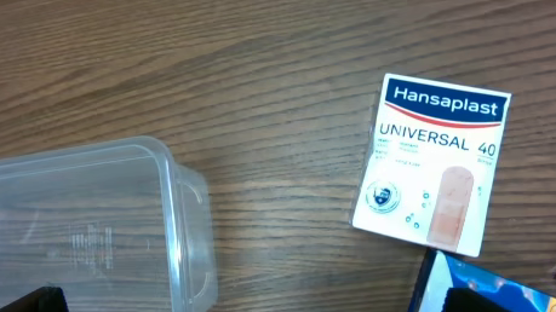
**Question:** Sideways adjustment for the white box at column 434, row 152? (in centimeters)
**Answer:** Close to 11.7 cm to the right.

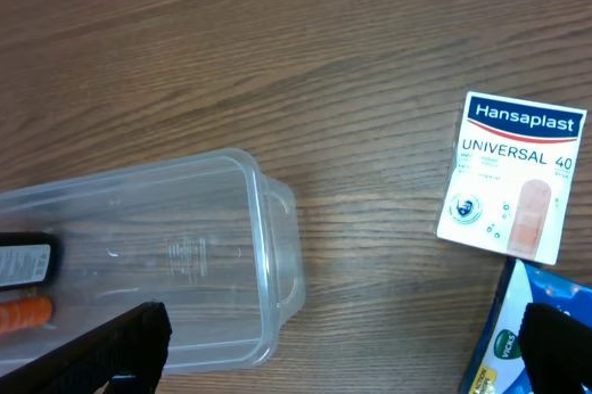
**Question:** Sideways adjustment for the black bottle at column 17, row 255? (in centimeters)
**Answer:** Close to 28.5 cm to the left.

